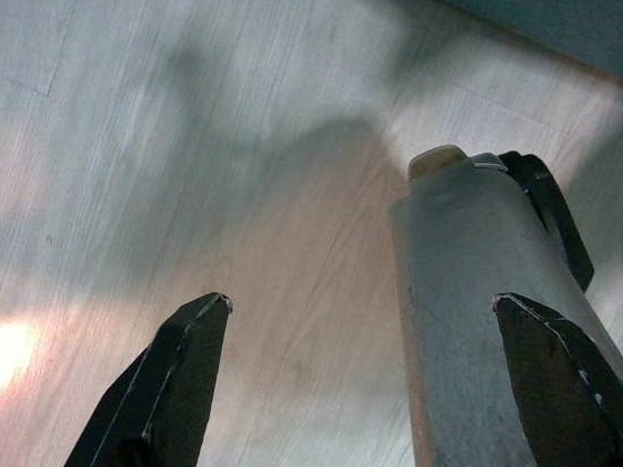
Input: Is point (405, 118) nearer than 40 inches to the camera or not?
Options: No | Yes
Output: Yes
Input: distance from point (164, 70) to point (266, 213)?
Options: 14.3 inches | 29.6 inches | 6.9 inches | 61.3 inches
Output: 6.9 inches
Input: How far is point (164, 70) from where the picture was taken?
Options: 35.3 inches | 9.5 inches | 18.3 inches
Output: 18.3 inches
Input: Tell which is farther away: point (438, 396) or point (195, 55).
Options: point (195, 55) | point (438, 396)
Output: point (195, 55)
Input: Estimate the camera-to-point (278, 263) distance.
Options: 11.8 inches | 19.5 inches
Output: 19.5 inches
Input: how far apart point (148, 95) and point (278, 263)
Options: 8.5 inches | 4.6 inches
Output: 8.5 inches
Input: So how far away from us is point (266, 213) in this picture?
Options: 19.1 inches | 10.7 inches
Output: 19.1 inches
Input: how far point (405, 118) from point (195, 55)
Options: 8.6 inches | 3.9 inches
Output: 8.6 inches
